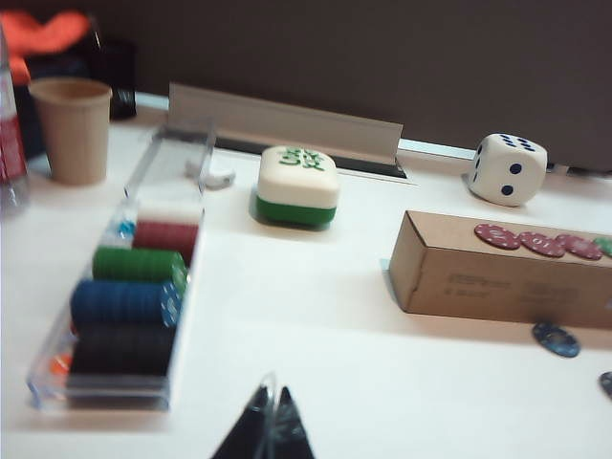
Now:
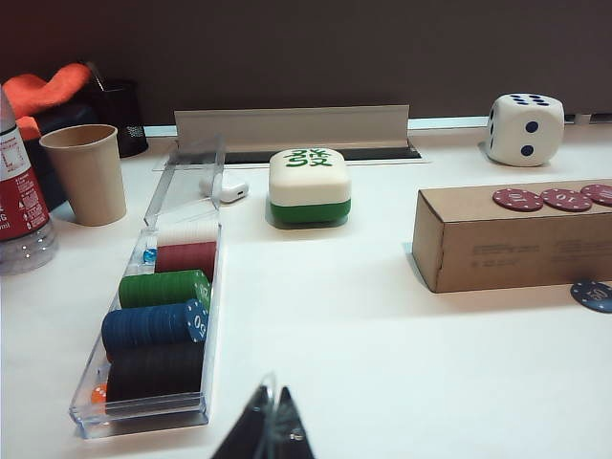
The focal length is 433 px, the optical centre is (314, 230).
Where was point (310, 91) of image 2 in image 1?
[310, 91]
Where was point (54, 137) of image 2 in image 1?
[46, 88]
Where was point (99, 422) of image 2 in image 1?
[57, 394]
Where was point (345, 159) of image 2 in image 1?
[336, 166]
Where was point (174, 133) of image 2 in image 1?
[165, 105]
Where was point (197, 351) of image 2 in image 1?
[168, 336]
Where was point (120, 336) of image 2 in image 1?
[90, 309]
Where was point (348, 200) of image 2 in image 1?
[334, 207]
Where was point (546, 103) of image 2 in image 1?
[532, 149]
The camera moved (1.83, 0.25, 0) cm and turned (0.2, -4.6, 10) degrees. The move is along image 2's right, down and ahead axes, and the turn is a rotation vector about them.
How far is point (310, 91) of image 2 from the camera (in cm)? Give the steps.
Match in image 1: (310, 91)
Lens distortion: small
Without the rotation = (310, 91) rotated by (-0.2, 4.6, -10) degrees = (321, 92)
Disparity in x = 321 - 310 = 11 px
Pixels from centre = 321 - 314 = 7 px
Depth = (focal length · move right - pixels from centre · move ahead) / disparity = (433 · 1.83 - 7 · 0) / 11 = (792.39 - 0) / 11 = 792.39 / 11 = 72.0 cm
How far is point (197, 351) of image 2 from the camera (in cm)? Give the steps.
Match in image 1: (168, 336)
Lens distortion: small
Without the rotation = (168, 336) rotated by (-0.2, 4.6, -10) degrees = (226, 356)
Disparity in x = 226 - 197 = 29 px
Pixels from centre = 226 - 314 = -88 px
Depth = (focal length · move right - pixels from centre · move ahead) / disparity = (433 · 1.83 - (-88) · 0) / 29 = (792.39 - 0) / 29 = 792.39 / 29 = 27.3 cm
